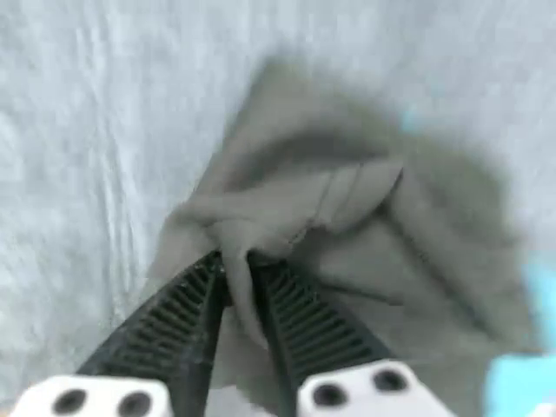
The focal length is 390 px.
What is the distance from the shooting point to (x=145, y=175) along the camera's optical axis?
0.576 ft

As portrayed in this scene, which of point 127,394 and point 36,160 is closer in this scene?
point 127,394

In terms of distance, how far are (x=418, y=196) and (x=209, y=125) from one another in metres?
0.103

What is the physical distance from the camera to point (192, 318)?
0.321 feet

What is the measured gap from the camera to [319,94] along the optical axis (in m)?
0.178

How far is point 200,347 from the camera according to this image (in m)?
0.092

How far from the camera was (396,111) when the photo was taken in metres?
0.197

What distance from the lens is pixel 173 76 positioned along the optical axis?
17.1cm

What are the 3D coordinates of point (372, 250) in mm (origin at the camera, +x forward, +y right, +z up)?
(186, 46, -22)

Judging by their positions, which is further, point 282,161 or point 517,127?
point 517,127

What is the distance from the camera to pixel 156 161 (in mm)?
176

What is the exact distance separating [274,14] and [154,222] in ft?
0.352

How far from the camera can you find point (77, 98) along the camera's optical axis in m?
0.165

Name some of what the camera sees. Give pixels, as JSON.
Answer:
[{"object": "dark grey shirt", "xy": [347, 218]}]

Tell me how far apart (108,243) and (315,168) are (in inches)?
3.90

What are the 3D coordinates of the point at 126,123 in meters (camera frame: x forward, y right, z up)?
(0.171, -0.063, 0.034)

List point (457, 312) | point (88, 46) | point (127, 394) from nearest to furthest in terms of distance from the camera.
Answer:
point (127, 394)
point (88, 46)
point (457, 312)

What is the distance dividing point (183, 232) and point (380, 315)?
100 millimetres
